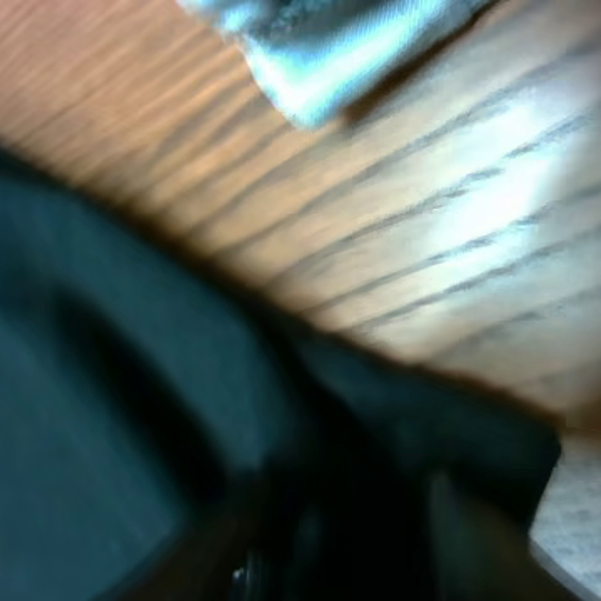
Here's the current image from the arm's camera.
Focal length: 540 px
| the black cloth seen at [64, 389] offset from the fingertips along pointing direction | 5 centimeters |
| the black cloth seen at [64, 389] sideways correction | Left 8 centimeters |
